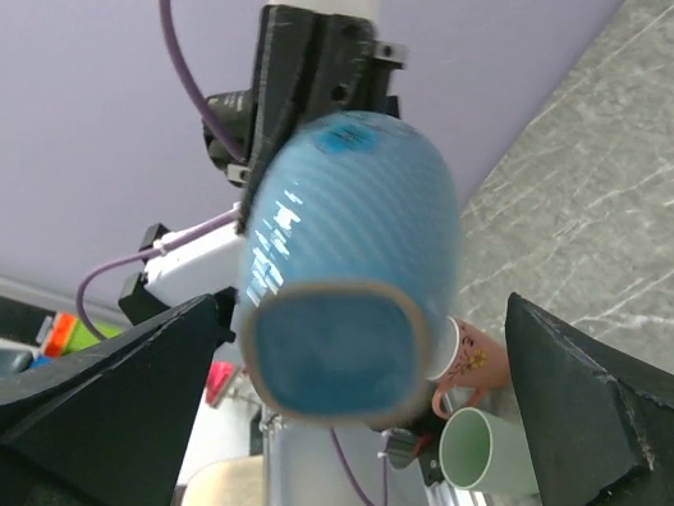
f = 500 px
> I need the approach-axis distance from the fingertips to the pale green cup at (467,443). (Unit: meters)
about 0.097 m
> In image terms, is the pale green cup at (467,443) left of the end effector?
no
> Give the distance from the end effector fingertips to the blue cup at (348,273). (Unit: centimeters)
about 2.8 cm
